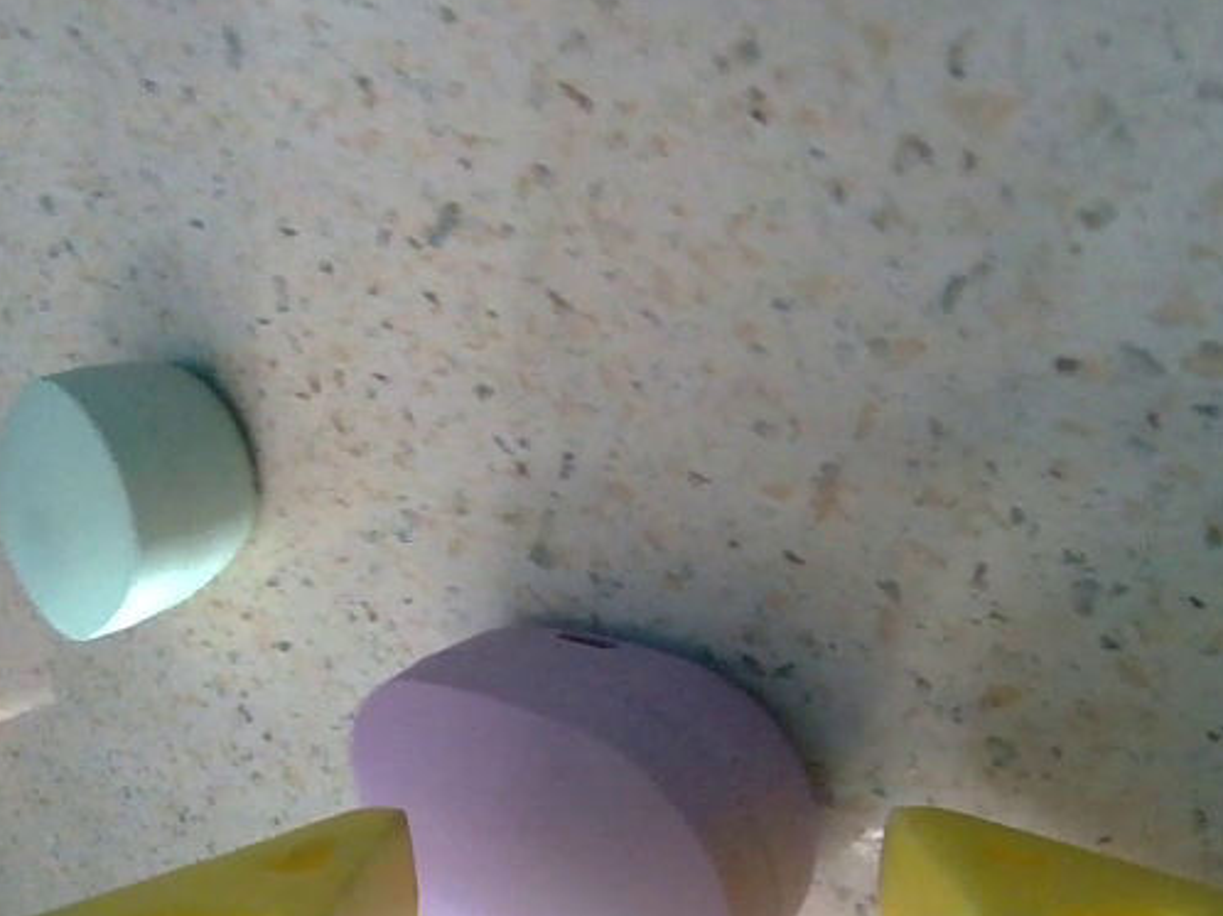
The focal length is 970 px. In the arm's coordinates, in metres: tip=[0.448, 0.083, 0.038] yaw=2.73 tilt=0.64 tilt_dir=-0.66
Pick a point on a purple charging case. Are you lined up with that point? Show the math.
Purple charging case: pixel (580, 811)
Spot straight below the gripper: (650, 854)
Offset right in the image ≈ -0.010 m
Offset up in the image ≈ 0.000 m
Image right, in the arm's axes = (cos(yaw), sin(yaw)) = (cos(2.73), sin(2.73)) = (-0.916, 0.400)
Image up, in the arm's axes = (-sin(yaw), cos(yaw)) = (-0.400, -0.916)
Move = offset right × image right + offset up × image up = -0.010 × (-0.916, 0.400) + 0.000 × (-0.400, -0.916) = (0.009, -0.004) m
Target = tip + move = (0.448, 0.083) + (0.009, -0.004) = (0.457, 0.079) m
Distance to move = √(0.009² + (-0.004)²) = 0.010 m
Lined up (within 0.02 m)? 0.010 < 0.02, so yes
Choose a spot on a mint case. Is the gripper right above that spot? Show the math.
Mint case: pixel (114, 492)
Spot straight below the gripper: (650, 854)
Offset right in the image ≈ -0.101 m
Offset up in the image ≈ 0.019 m
Image right, in the arm's axes = (cos(yaw), sin(yaw)) = (cos(2.73), sin(2.73)) = (-0.916, 0.400)
Image up, in the arm's axes = (-sin(yaw), cos(yaw)) = (-0.400, -0.916)
Move = offset right × image right + offset up × image up = -0.101 × (-0.916, 0.400) + 0.019 × (-0.400, -0.916) = (0.085, -0.058) m
Target = tip + move = (0.448, 0.083) + (0.085, -0.058) = (0.533, 0.025) m
Distance to move = √(0.085² + (-0.058)²) = 0.103 m
Lined up (within 0.02 m)? 0.103 ≥ 0.02, so no
